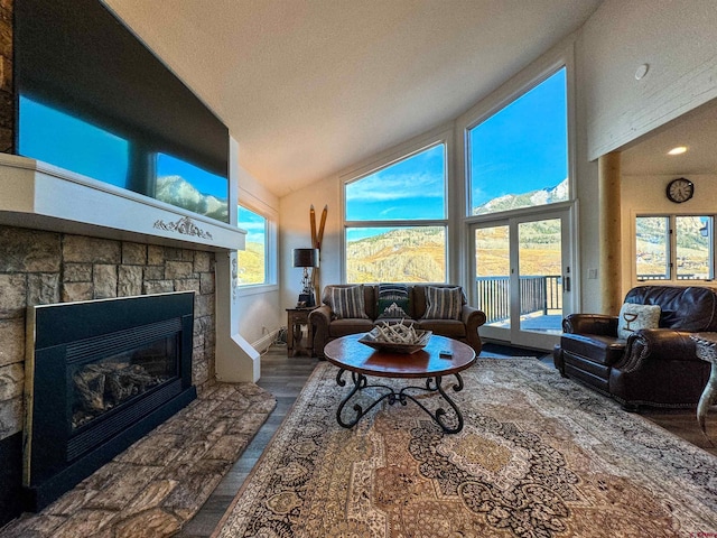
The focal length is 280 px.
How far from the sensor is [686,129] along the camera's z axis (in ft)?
9.63

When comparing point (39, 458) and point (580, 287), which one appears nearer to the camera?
point (39, 458)

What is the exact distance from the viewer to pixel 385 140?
445 centimetres

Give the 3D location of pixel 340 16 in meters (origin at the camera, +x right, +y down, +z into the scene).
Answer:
(-0.13, -1.83, 2.04)

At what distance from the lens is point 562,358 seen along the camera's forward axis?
2756 mm

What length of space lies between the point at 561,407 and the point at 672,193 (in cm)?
430

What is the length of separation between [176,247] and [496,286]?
13.5 ft

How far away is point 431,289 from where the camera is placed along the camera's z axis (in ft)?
12.9

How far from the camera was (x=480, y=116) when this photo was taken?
14.1 feet

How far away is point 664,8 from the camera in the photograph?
2.43 meters

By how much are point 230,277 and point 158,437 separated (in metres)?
1.34

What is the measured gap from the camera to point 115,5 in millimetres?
1480

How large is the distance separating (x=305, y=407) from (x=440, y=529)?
1277mm

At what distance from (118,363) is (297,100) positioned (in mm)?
2544

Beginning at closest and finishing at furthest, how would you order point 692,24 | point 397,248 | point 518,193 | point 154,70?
point 154,70, point 692,24, point 518,193, point 397,248

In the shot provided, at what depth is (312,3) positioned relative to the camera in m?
1.87

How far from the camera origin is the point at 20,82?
3.55 ft

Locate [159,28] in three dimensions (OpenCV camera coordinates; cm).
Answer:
(-122, -148, 173)

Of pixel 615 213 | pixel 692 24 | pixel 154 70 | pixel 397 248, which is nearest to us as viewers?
pixel 154 70

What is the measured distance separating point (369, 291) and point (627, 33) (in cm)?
388

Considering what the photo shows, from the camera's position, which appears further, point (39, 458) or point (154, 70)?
point (154, 70)

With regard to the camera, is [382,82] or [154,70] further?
[382,82]

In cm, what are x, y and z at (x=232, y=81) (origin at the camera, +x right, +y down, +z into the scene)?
(-99, -148, 222)
